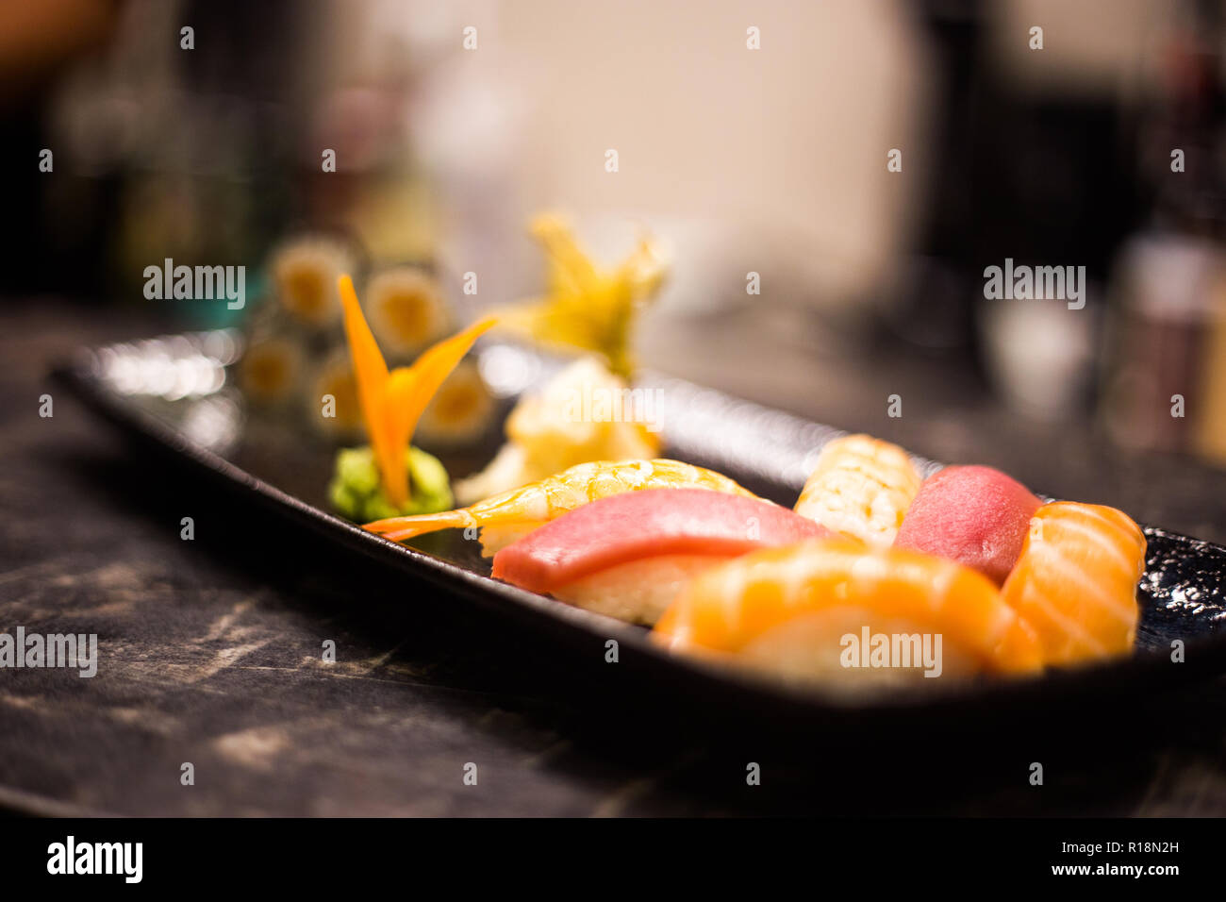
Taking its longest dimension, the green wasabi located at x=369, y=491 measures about 0.03 metres.
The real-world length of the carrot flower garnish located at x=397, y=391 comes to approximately 0.05 metres.
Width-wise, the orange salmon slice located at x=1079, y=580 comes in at 0.03 metres.
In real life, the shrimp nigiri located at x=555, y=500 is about 0.09 metres long.
